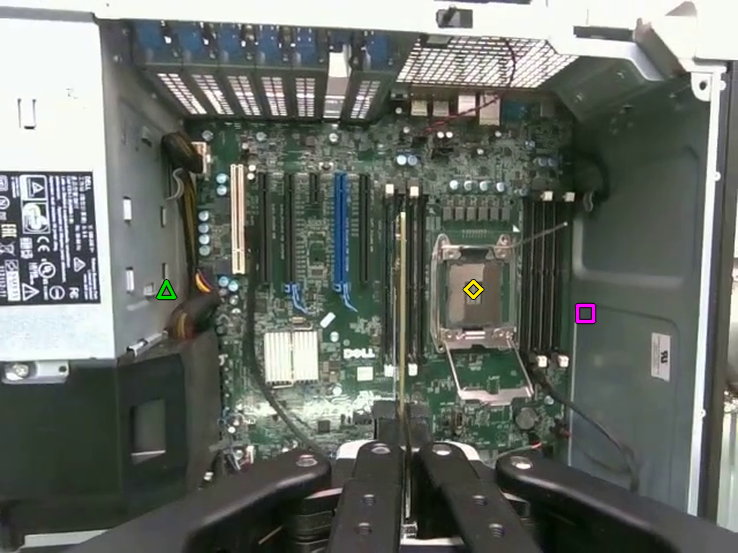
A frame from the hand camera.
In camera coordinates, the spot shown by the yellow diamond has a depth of 39.4cm.
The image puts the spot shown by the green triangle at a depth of 30.9cm.
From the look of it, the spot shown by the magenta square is 39.0cm from the camera.
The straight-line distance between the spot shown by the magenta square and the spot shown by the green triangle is 33.6cm.
